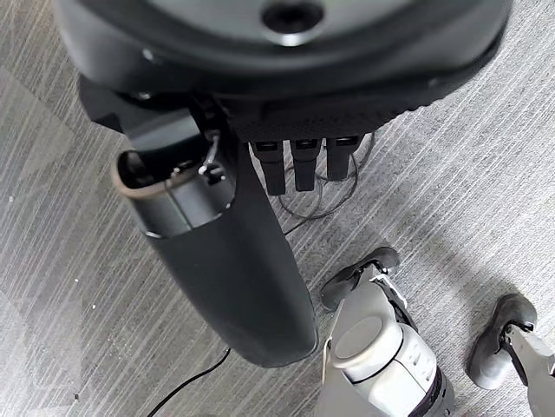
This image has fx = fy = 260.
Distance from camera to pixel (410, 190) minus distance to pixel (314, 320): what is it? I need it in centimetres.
~44.3 centimeters.
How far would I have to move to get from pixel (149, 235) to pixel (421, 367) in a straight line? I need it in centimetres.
~27.0 centimeters.
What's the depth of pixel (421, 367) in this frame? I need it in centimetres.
~23.6 centimeters.
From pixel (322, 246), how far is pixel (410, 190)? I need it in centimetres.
~22.1 centimeters.
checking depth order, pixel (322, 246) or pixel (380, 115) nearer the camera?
Pixel (380, 115).
